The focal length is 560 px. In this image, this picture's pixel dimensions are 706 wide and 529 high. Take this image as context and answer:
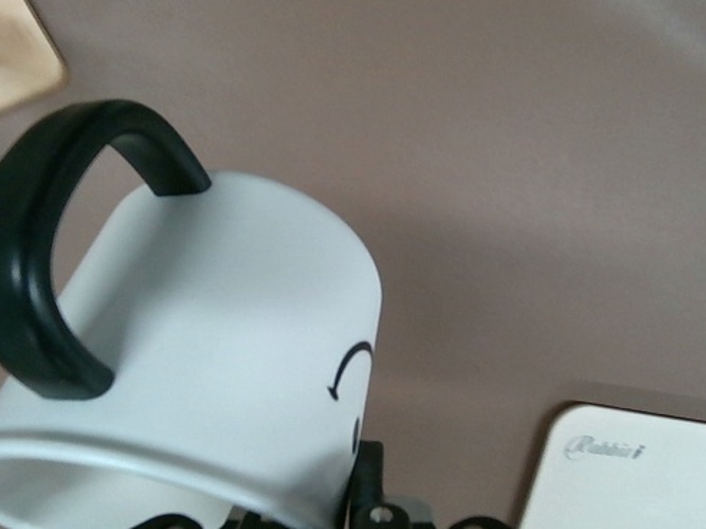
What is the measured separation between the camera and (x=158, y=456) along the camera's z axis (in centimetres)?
10.0

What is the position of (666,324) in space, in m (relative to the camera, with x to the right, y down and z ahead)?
(0.304, 0.058, 0.525)

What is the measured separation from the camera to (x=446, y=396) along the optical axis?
1.655ft

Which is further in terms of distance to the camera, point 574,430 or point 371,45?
point 574,430

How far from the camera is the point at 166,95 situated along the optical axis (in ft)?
1.40

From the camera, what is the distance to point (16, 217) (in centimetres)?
9.1

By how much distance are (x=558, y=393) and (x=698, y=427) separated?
166mm

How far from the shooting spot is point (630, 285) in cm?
51.2

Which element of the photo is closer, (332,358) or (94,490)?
(332,358)

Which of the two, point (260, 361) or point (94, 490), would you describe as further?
point (94, 490)

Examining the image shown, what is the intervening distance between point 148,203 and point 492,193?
0.38 m

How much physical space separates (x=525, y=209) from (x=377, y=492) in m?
0.40

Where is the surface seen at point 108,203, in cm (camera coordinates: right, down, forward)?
(-18.7, -4.6, 43.4)

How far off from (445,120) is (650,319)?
10.98 inches

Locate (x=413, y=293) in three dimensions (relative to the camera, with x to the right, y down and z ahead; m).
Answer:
(0.053, 0.026, 0.483)

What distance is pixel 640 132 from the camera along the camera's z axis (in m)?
0.49

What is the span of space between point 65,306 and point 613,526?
60.7 centimetres

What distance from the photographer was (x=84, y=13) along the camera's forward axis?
1.342 ft

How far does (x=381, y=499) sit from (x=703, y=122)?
0.51m

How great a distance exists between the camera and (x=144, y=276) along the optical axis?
0.13 meters

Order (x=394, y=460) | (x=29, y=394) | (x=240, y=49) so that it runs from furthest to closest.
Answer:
1. (x=394, y=460)
2. (x=240, y=49)
3. (x=29, y=394)

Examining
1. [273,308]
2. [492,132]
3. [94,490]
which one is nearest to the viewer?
[273,308]

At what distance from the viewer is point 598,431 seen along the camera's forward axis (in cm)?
53.2
